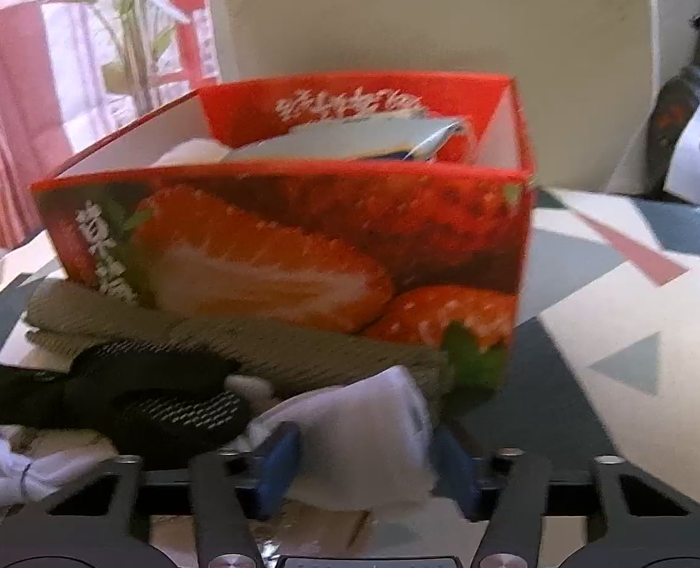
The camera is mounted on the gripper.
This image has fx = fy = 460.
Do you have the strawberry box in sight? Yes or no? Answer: Yes.
